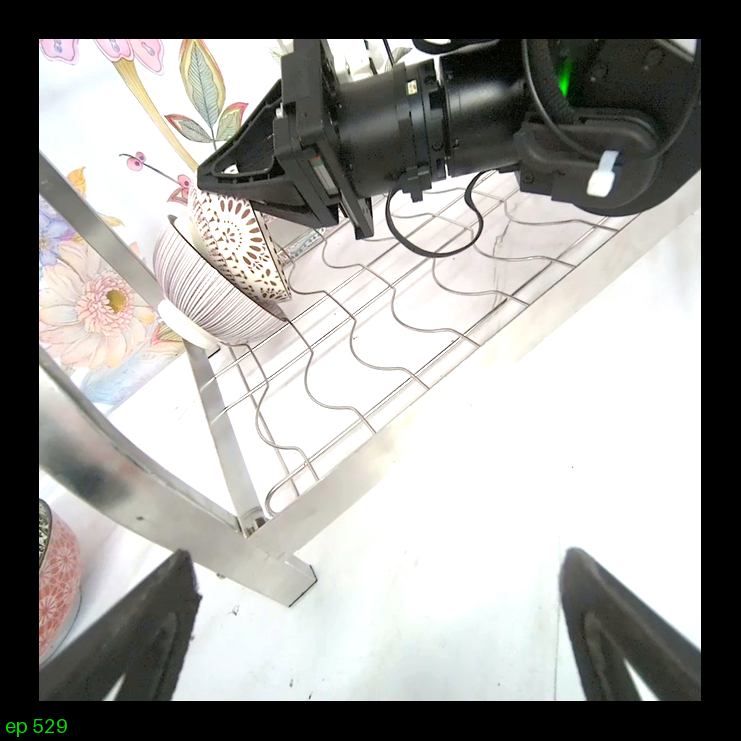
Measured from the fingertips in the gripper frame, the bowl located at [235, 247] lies four inches to the left, two inches up and eight inches forward.
